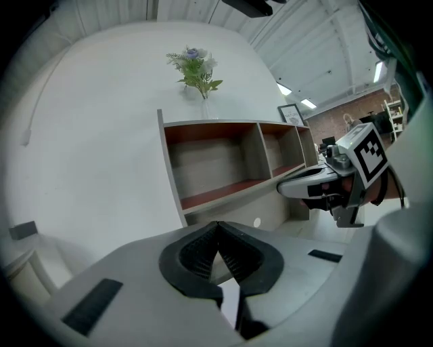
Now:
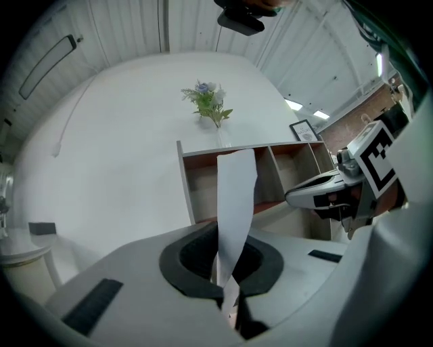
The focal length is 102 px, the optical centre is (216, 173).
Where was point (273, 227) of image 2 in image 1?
[256, 204]
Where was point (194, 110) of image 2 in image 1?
[179, 79]
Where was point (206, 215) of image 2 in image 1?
[189, 192]
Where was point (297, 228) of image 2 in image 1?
[278, 206]
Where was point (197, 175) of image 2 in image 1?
[181, 150]
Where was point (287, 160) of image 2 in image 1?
[272, 140]
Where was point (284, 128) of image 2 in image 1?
[272, 109]
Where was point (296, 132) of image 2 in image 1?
[284, 115]
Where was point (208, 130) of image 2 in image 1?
[193, 102]
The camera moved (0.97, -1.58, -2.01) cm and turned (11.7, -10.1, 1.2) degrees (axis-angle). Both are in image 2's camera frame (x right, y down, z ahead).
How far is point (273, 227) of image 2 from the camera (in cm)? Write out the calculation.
Same point in image 1: (256, 204)
Lens distortion: too large to triangulate
Depth by eye ≈ 40.6 cm
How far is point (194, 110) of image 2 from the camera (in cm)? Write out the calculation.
Same point in image 1: (179, 79)
Lens distortion: too large to triangulate
Depth by eye ≈ 52.5 cm
